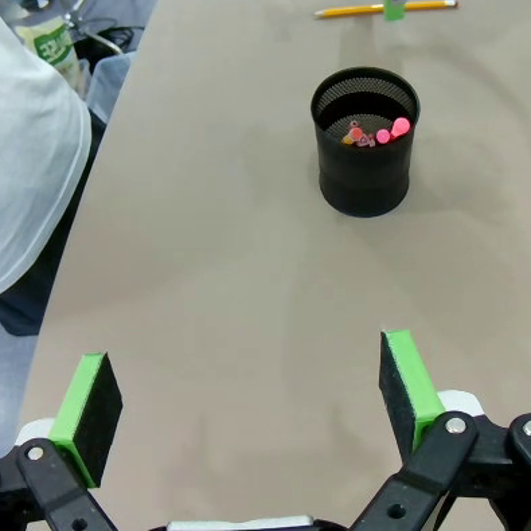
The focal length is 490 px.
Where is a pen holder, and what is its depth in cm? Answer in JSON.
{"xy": [362, 180], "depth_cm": 37.1}
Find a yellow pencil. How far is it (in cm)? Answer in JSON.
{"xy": [359, 10], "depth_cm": 54.7}
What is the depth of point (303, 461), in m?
0.330
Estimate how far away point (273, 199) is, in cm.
44.5
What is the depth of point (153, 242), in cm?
44.8
